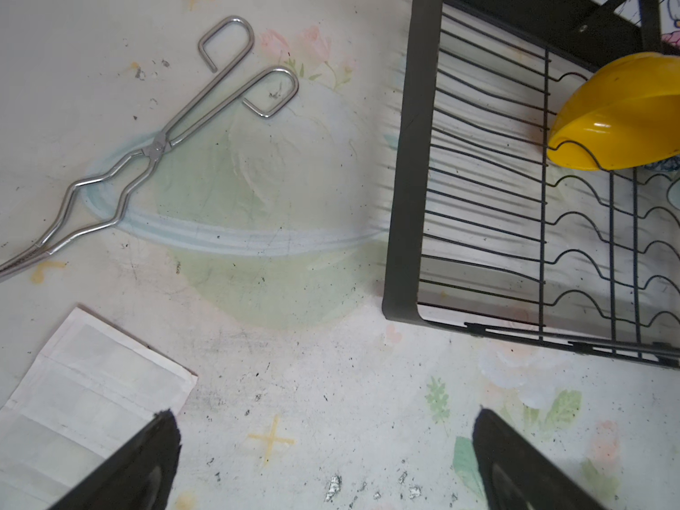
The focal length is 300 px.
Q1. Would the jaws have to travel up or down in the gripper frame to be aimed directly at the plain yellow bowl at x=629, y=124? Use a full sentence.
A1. In the end effector's frame, pointing straight at the plain yellow bowl at x=629, y=124 requires the gripper to move up.

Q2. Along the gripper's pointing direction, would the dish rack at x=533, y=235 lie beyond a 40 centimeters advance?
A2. No.

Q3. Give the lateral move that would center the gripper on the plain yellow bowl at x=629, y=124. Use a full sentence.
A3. The side offset from the fingertips to the plain yellow bowl at x=629, y=124 works out to 29 centimeters to the right.

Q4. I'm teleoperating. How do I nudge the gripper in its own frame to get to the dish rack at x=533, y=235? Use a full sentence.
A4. In the gripper's frame, the offset from the fingertips to the dish rack at x=533, y=235 is 21 centimeters to the right, 3 centimeters down and 22 centimeters forward.

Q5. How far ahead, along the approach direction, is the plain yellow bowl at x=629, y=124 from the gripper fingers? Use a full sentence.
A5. The remaining forward travel before the fingers are even with the plain yellow bowl at x=629, y=124 is 24 centimeters.

